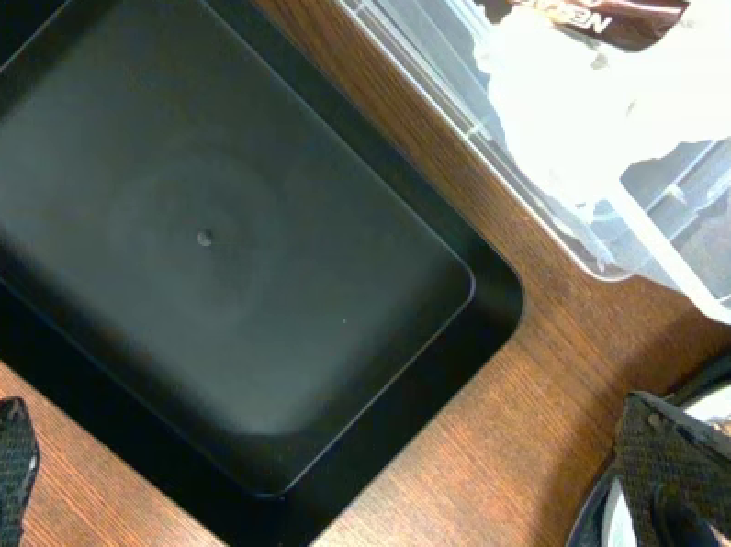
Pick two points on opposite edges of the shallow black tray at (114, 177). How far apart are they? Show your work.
True size ≈ 19.4 cm
Edge pixels: (31, 385), (328, 85)
Size in the image = √((328 - 31)² + (385 - 85)²) = 422 px
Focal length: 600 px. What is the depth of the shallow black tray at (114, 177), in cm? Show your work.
Distance from the camera = focal length · true size / size in the image = 600 · 19.4 / 422 = 27.6 cm
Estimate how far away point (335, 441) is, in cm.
31.9
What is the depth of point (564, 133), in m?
0.225
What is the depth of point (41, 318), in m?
0.293
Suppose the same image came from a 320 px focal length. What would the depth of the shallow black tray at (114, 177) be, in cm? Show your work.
Distance from the camera = focal length · true size / size in the image = 320 · 19.4 / 422 = 14.7 cm
